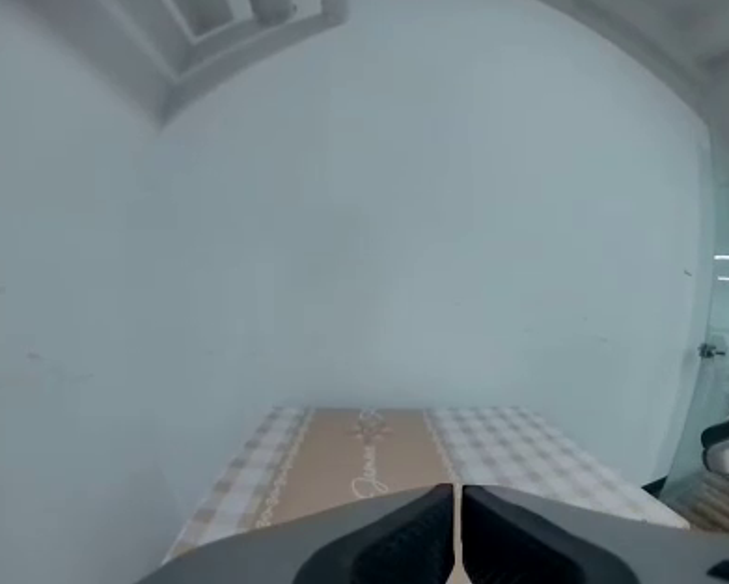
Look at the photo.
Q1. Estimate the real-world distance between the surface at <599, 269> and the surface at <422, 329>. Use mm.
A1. Somewhere around 765 millimeters.

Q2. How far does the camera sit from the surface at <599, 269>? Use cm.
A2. About 86.5 centimeters from the camera.

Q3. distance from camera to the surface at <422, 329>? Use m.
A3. The camera is 0.844 meters from the surface at <422, 329>.

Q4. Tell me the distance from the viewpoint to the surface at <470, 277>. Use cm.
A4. Close to 85.1 centimeters.

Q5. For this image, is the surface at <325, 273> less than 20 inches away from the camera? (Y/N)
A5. N

